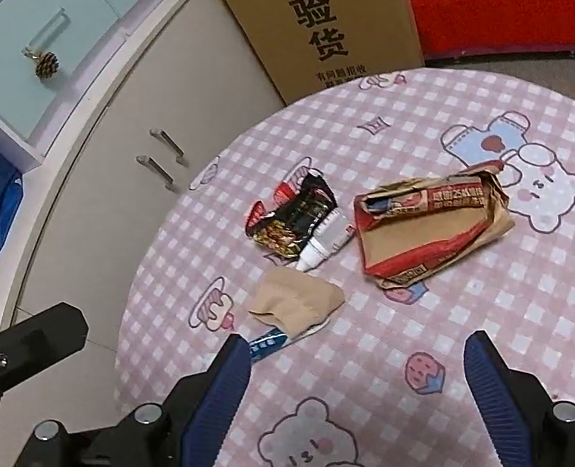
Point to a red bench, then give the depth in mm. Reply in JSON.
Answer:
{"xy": [509, 11], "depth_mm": 998}

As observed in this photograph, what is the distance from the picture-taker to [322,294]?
27.7 cm

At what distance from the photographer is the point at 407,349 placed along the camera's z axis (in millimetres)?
246

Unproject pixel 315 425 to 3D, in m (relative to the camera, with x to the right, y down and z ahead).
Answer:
(0.016, 0.138, 0.248)

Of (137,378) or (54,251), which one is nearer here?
(137,378)

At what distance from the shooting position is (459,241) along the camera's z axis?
22.9 centimetres

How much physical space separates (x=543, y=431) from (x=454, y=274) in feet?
0.679

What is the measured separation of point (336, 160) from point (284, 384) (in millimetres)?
211

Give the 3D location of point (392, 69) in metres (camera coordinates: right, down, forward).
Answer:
(0.294, -0.489, 1.016)

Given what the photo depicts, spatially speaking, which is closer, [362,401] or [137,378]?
[362,401]

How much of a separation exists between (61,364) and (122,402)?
0.263 meters

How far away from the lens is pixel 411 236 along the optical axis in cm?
25.2

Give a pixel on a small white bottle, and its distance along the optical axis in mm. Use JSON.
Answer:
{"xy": [325, 239], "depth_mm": 297}

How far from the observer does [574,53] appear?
1.094 metres

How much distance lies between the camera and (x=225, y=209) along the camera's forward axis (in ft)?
1.297

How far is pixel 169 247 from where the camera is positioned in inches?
16.07

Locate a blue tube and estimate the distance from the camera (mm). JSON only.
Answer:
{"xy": [267, 341], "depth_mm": 284}

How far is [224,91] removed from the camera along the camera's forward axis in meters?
0.954

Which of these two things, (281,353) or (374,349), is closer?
(374,349)

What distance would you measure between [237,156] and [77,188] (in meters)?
0.333
